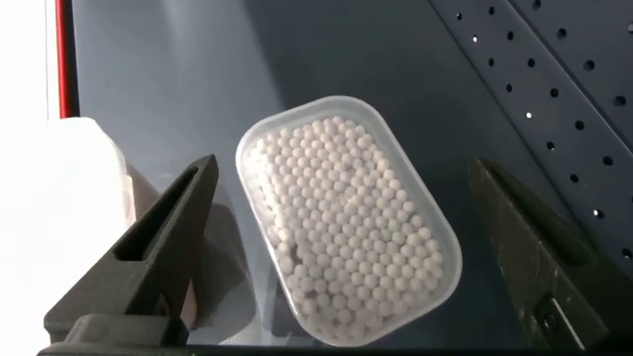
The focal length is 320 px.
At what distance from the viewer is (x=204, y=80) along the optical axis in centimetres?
24.6

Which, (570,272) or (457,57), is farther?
(457,57)

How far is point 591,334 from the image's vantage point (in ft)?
0.223

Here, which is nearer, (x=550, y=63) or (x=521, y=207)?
(x=521, y=207)

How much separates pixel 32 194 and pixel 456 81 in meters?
0.265

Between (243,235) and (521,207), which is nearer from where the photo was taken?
(521,207)

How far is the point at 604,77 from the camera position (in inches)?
6.80

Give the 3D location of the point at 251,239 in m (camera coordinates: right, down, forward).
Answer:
(-0.040, 0.037, 0.197)

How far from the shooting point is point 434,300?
0.181m

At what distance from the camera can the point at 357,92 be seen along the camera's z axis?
9.81 inches

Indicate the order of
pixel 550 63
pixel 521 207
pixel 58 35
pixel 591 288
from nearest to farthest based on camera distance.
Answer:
pixel 591 288, pixel 521 207, pixel 550 63, pixel 58 35

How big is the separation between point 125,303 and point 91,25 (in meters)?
0.280

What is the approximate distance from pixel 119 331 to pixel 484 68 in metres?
0.269

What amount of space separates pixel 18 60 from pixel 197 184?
0.244m

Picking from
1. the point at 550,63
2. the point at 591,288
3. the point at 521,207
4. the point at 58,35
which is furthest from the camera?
the point at 58,35

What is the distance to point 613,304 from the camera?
6.9 centimetres

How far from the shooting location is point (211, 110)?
236 mm

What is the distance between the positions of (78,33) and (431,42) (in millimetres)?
284

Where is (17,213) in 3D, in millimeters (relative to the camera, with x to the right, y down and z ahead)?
(-103, 12, 111)

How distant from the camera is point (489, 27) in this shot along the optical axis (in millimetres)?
231

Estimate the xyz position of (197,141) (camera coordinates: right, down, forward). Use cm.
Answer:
(-8.2, -2.5, 22.5)

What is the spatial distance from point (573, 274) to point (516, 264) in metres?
0.020

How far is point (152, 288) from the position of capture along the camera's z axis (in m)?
0.078
